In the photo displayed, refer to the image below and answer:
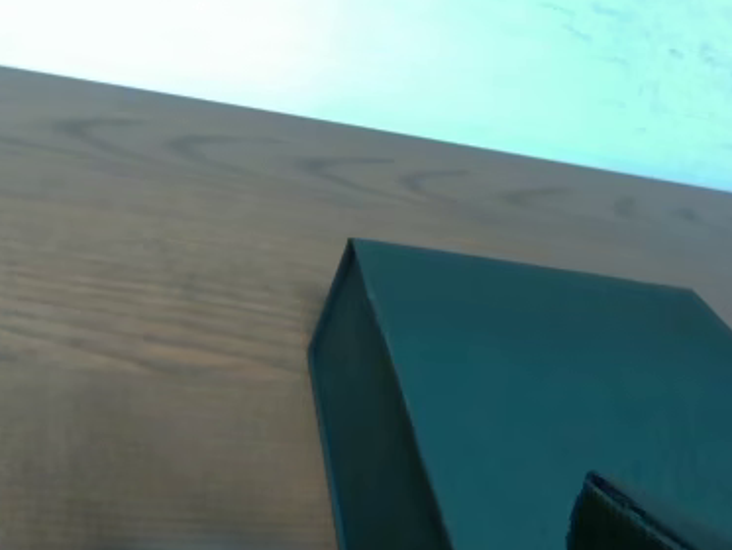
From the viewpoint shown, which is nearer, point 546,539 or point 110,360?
point 546,539

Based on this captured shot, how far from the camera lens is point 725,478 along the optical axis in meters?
0.26

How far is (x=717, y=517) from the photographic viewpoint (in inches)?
9.38

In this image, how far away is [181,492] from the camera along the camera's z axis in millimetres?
264

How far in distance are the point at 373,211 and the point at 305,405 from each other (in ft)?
0.73

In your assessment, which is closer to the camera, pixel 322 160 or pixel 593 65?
pixel 322 160

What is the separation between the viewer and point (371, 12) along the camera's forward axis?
0.59m

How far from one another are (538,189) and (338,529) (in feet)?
1.50

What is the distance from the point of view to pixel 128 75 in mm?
559

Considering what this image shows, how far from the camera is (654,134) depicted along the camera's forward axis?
29.59 inches

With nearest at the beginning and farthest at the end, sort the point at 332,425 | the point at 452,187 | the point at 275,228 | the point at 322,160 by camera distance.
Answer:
the point at 332,425 < the point at 275,228 < the point at 322,160 < the point at 452,187

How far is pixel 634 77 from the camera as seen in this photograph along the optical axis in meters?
0.70

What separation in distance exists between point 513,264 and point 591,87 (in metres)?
0.43

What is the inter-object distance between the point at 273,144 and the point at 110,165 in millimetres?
155

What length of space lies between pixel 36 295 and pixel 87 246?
54 mm

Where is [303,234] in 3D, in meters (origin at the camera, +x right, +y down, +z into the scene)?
(-0.046, -0.029, 0.454)

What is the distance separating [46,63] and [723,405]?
21.78 inches

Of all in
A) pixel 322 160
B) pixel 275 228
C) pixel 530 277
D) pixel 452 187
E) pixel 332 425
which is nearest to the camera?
pixel 332 425

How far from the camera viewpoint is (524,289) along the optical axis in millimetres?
323

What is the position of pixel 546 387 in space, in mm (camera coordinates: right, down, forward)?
(70, 45, 266)

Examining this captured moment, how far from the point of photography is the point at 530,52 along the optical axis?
2.147ft

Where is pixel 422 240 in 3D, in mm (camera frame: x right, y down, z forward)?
(42, -26, 503)

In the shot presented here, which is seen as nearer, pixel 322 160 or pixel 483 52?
pixel 322 160
